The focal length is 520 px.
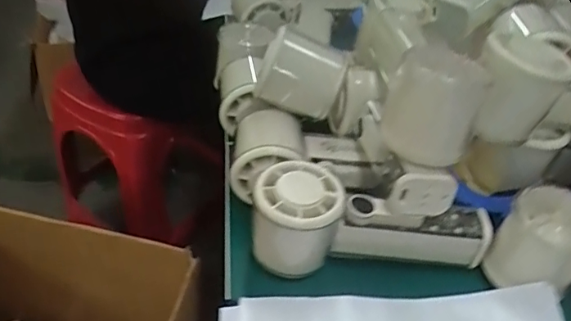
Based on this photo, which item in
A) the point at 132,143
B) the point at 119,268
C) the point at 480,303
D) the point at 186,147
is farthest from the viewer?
the point at 186,147

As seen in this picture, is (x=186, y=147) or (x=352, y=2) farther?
(x=186, y=147)

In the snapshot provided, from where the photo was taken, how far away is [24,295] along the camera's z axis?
3.263 ft

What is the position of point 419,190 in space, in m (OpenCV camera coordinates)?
(0.082, 0.018, 0.316)

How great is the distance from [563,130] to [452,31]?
10.8 centimetres

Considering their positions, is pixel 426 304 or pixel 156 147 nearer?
pixel 426 304

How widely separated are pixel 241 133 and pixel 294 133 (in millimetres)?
42

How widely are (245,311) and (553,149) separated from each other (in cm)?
24.8

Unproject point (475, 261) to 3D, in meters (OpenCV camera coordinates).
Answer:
(0.127, 0.067, 0.343)

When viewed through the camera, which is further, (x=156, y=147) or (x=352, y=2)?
(x=156, y=147)

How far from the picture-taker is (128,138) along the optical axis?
0.949 metres

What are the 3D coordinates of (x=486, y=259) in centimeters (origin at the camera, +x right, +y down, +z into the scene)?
(13.3, 6.5, 34.1)

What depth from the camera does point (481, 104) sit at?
1.009 feet

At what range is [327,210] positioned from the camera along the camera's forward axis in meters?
0.314

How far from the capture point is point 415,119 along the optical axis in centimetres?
32.2

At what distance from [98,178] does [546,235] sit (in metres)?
1.112

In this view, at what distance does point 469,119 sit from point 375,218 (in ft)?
0.276

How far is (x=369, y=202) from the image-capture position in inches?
13.02

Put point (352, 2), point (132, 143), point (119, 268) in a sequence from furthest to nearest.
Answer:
point (132, 143)
point (119, 268)
point (352, 2)

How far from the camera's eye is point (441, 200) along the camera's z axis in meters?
0.323

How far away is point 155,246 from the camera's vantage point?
2.467 feet

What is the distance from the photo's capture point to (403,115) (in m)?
0.327

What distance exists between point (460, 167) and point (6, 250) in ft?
2.750
